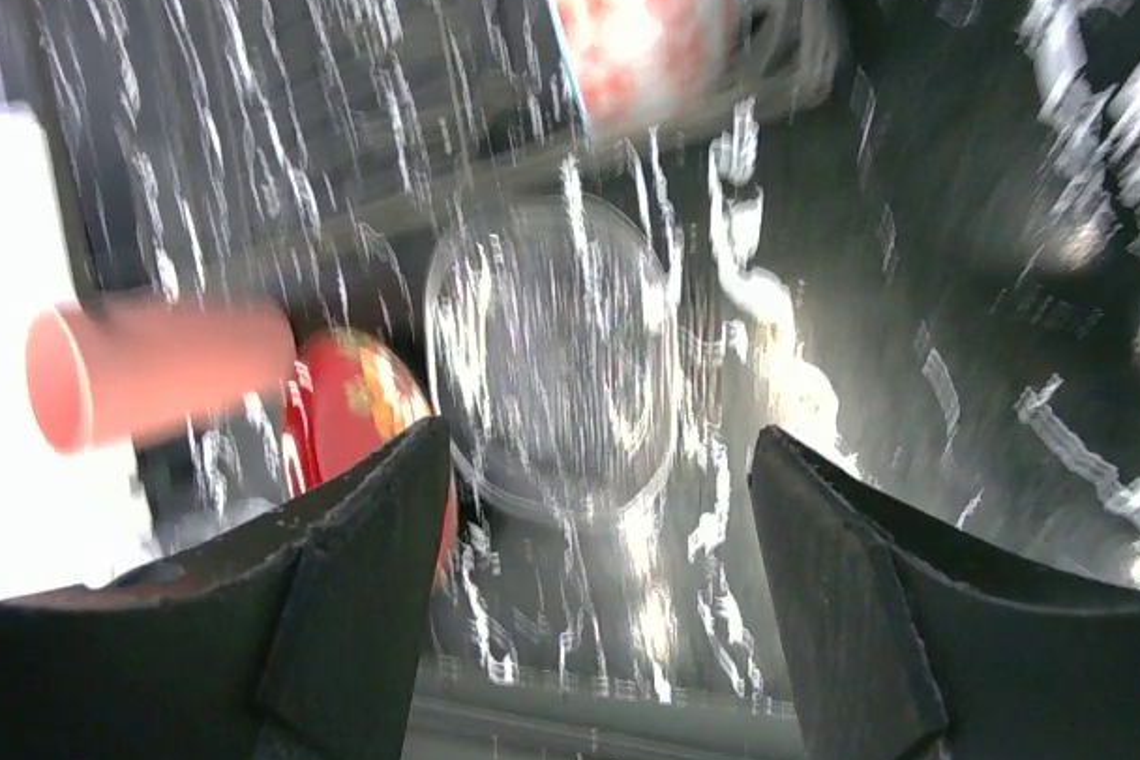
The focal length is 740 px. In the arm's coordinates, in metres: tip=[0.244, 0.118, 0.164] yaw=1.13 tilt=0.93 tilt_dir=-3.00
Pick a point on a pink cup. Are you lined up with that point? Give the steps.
Pink cup: pixel (137, 368)
Spot straight below the gripper: (843, 345)
Offset right in the image ≈ -0.342 m
Offset up in the image ≈ -0.024 m
Image right, in the arm's axes = (cos(yaw), sin(yaw)) = (cos(1.13), sin(1.13)) = (0.427, 0.904)
Image up, in the arm's axes = (-sin(yaw), cos(yaw)) = (-0.904, 0.427)
Move = offset right × image right + offset up × image up = -0.342 × (0.427, 0.904) + (-0.024) × (-0.904, 0.427) = (-0.124, -0.319) m
New position = tip + move = (0.244, 0.118) + (-0.124, -0.319) = (0.120, -0.201) m
Distance to move = √((-0.124)² + (-0.319)²) = 0.342 m
Lined up (within 0.02 m)? 0.342 ≥ 0.02, so no
